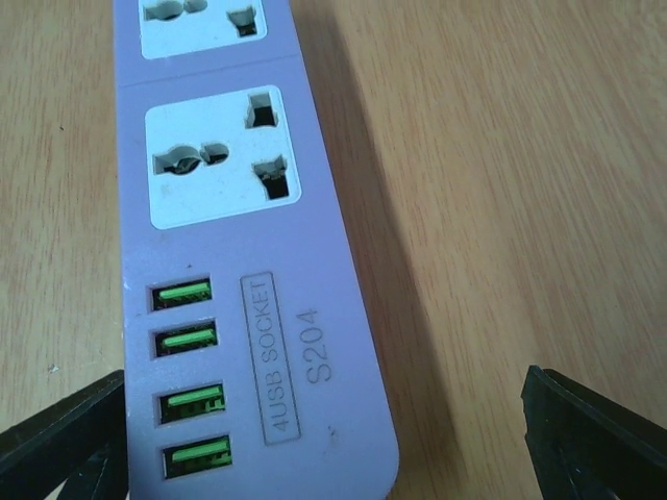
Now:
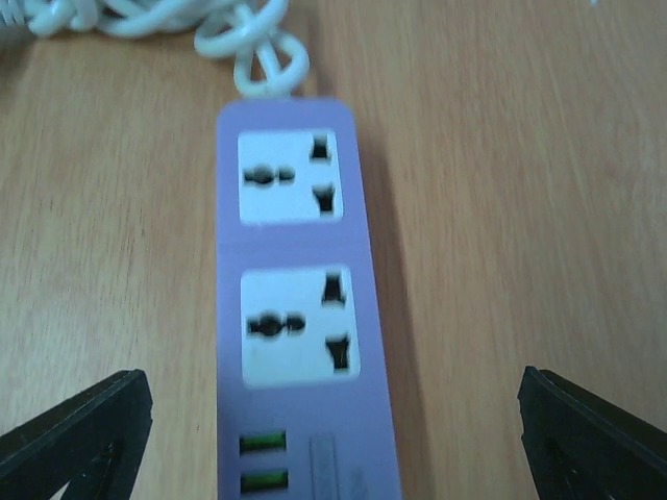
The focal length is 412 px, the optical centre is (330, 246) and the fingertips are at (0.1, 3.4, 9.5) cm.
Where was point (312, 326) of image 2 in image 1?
[237, 153]
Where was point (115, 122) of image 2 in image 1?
[25, 24]
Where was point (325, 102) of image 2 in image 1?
out of view
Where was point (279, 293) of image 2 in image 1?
[193, 124]
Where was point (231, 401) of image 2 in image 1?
[138, 249]
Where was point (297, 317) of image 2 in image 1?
[218, 150]
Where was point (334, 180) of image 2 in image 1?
[253, 3]
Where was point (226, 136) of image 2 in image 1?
out of view
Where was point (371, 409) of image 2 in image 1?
[319, 236]
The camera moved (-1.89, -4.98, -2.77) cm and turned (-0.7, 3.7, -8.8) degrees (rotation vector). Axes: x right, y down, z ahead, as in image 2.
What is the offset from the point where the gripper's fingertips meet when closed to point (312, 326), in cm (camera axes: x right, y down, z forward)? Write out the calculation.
In image 1: (237, 153)
Lens distortion: small
Without the rotation = (237, 153) rotated by (0.7, -3.7, 8.8) degrees = (224, 131)
Parallax in y = 131 - 326 = -195 px
Pixels from centre = 131 - 246 = -115 px
Depth = (focal length * move down - pixels from centre * move ahead) / parallax = (412 * (-4.98) - (-115) * (-2.77)) / (-195) = (-2051.76 - 318.55) / (-195) = -2370.31 / (-195) = 12.2 cm
Right of the camera = (x - centre x) * depth / focal length = (312 - 330) * 12.2 / 412 = -0.5 cm
Down from the camera = (y - centre y) * depth / focal length = (326 - 246) * 12.2 / 412 = 2.4 cm
From the fingertips = (right, down, depth) - fingertips = (-0.5, 2.4, 12.2) - (0.1, 3.4, 9.5) = (-0.6, -1.0, 2.7) cm
Between the fingers? no
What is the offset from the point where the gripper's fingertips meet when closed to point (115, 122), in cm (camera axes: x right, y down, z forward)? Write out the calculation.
In image 1: (25, 24)
Lens distortion: small
Without the rotation = (25, 24) rotated by (0.7, -3.7, 8.8) degrees = (20, -43)
Parallax in y = -43 - 122 = -165 px
Pixels from centre = -43 - 246 = -289 px
Depth = (focal length * move down - pixels from centre * move ahead) / parallax = (412 * (-4.98) - (-289) * (-2.77)) / (-165) = (-2051.76 - 800.53) / (-165) = -2852.29 / (-165) = 17.3 cm
Right of the camera ~ -9.2 cm
Down from the camera ~ -5.3 cm
From the fingertips = (right, down, depth) - fingertips = (-9.2, -5.3, 17.3) - (0.1, 3.4, 9.5) = (-9.3, -8.7, 7.8) cm
Between the fingers? no
